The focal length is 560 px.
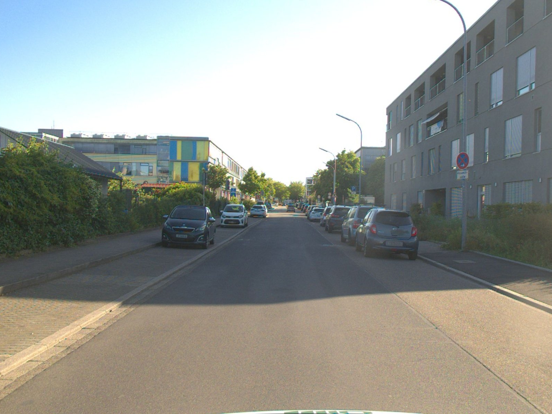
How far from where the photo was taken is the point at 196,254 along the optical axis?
17.3 metres

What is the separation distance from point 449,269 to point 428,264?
1384 millimetres

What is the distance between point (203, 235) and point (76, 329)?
497 inches

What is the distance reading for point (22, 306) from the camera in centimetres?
818

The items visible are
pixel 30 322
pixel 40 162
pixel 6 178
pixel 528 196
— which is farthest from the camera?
pixel 528 196

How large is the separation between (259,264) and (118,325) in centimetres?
755

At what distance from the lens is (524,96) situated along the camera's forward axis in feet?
110

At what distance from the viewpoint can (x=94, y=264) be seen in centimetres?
1347

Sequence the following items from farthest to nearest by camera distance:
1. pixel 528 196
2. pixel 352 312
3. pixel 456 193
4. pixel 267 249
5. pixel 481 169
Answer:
pixel 456 193
pixel 481 169
pixel 528 196
pixel 267 249
pixel 352 312

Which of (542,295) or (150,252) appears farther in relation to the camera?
(150,252)

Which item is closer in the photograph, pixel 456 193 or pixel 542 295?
pixel 542 295

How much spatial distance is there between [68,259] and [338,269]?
6.31 m

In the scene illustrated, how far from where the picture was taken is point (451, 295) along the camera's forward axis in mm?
10106

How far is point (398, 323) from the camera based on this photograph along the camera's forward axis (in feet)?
24.2

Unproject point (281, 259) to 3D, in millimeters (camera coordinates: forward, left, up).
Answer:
(15647, -164, -1416)

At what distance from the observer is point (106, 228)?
2082cm

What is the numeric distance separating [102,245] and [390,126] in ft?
214

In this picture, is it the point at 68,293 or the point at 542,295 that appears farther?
the point at 542,295

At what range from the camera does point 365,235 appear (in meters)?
17.9

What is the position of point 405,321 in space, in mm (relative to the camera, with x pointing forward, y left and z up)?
(7558, -1765, -1493)

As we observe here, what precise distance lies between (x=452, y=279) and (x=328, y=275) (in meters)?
2.88

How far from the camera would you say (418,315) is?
800 cm

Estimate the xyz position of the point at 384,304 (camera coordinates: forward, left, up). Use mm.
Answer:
(8845, -1735, -1483)
